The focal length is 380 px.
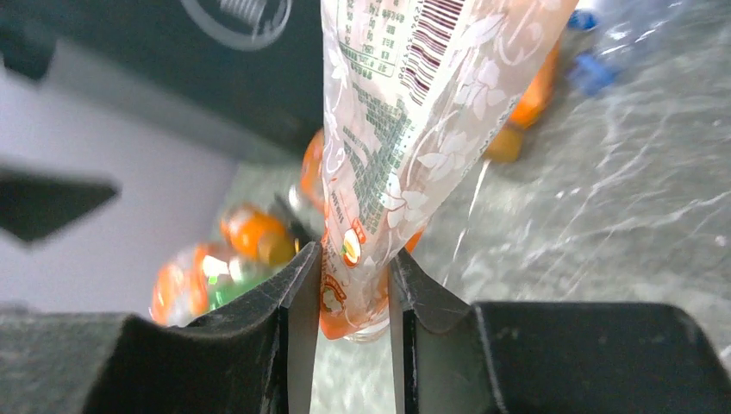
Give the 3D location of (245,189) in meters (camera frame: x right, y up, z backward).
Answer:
(-0.216, 0.027, -0.636)

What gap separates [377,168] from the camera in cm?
10.2

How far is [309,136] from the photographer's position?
476mm

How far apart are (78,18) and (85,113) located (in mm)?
317

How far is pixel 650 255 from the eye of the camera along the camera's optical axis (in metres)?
0.23

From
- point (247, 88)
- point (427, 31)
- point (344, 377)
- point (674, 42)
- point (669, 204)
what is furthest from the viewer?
point (247, 88)

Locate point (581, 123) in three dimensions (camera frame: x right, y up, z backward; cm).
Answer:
(16.1, 6.3, -28.6)

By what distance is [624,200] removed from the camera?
0.813 ft

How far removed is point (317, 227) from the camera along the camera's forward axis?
1.516 feet

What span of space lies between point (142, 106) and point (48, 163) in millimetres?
233

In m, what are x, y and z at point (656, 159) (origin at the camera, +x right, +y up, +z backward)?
(0.187, 0.030, -0.243)

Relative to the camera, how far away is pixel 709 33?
0.818ft

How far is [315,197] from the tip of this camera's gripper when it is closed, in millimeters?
265

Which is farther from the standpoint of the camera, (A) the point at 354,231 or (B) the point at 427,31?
(A) the point at 354,231

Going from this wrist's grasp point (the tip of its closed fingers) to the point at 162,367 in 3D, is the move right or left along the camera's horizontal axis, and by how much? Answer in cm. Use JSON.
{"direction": "left", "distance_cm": 1.7}

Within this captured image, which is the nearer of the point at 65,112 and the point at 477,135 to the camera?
the point at 477,135

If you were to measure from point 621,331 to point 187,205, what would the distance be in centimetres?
72.4

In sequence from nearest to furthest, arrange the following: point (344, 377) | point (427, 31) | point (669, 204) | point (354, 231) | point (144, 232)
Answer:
1. point (427, 31)
2. point (354, 231)
3. point (669, 204)
4. point (344, 377)
5. point (144, 232)

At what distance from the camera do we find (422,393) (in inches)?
2.37

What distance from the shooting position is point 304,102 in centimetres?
46.3

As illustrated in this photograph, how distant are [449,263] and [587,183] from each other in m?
0.12

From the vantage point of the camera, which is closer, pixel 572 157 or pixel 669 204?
pixel 669 204

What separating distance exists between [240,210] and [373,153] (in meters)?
0.43

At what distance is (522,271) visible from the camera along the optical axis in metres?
0.28

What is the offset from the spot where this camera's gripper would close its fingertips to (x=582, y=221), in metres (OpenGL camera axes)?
(0.153, 0.008, -0.112)

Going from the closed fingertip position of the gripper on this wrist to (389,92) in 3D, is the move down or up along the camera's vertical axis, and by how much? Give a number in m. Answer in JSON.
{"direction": "up", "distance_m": 0.047}

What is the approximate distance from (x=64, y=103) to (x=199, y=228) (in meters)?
0.27
